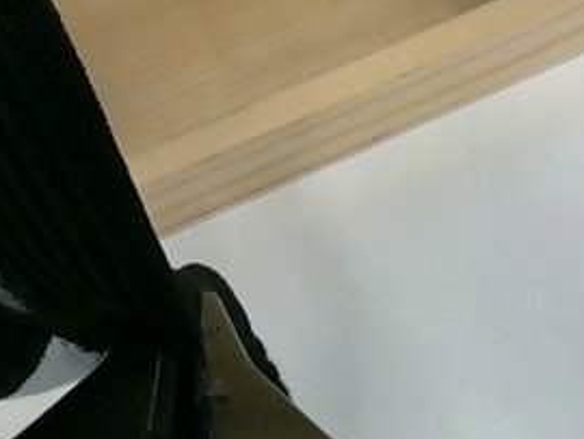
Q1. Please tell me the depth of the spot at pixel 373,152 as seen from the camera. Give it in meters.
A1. That's 0.405 m.

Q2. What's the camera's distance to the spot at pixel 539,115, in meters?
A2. Roughly 0.417 m.

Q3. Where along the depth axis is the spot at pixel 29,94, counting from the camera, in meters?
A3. The depth is 0.094 m.

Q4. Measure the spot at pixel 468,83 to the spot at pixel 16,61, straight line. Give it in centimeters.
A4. ~33.2 cm

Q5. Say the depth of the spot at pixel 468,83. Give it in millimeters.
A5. I'd estimate 401 mm.

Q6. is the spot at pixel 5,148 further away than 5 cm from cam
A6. yep

